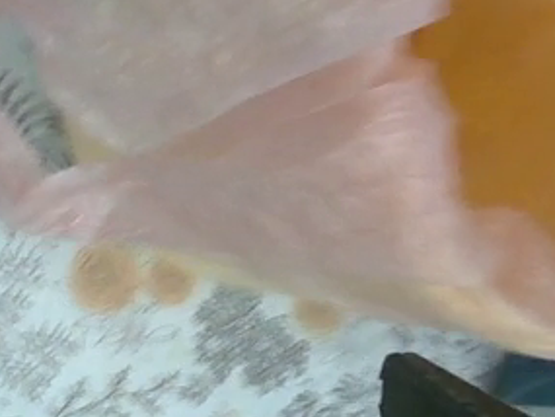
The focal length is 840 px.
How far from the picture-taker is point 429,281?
0.784 ft

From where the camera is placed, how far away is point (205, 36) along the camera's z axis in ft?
0.656

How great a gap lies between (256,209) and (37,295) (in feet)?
0.726

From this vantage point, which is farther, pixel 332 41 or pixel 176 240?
pixel 176 240

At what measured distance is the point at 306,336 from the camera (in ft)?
1.705

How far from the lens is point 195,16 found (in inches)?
7.81

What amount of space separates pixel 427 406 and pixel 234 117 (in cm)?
11.0

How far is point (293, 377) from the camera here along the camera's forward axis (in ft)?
1.684

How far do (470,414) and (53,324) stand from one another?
343 mm

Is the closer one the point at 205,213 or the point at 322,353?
the point at 205,213

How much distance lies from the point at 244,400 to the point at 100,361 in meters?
0.097

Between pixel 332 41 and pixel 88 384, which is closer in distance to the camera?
pixel 332 41

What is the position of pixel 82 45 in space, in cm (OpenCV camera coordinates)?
(-4.9, -4.1, 20.9)

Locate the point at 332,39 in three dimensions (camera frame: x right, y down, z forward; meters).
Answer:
(0.012, -0.038, 0.198)

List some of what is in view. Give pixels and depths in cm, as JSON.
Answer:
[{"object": "bag", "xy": [244, 34], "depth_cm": 19.8}]

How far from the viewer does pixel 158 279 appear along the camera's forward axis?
461 millimetres

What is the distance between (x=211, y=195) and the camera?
0.779 ft

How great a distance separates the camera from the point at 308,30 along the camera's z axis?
0.196 metres
